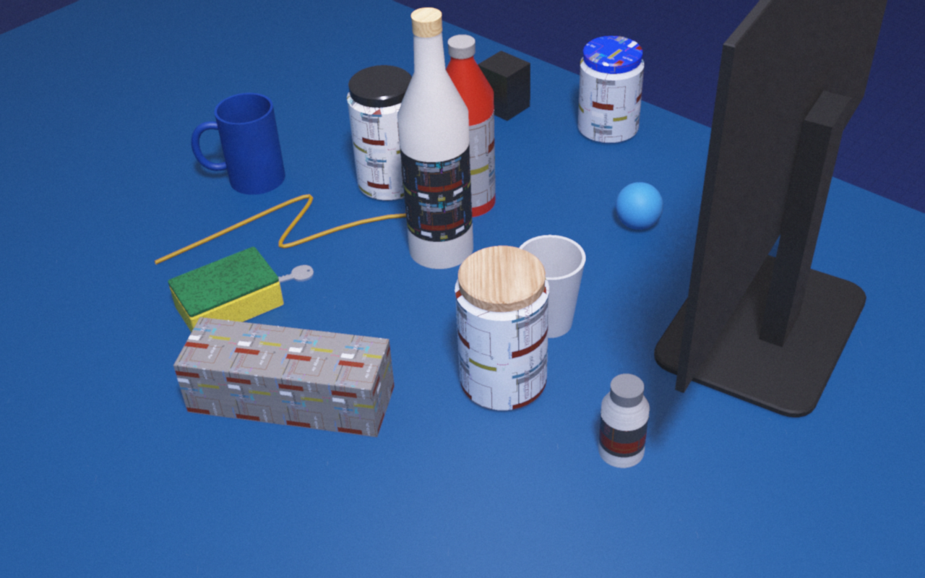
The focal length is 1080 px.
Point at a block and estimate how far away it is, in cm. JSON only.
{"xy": [508, 83], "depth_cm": 143.3}
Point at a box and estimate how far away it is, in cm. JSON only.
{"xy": [286, 376], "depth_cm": 103.0}
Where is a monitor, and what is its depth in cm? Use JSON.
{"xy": [769, 199], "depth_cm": 93.9}
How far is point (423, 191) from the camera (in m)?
1.18
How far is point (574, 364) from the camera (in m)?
1.12
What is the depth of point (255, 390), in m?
1.05
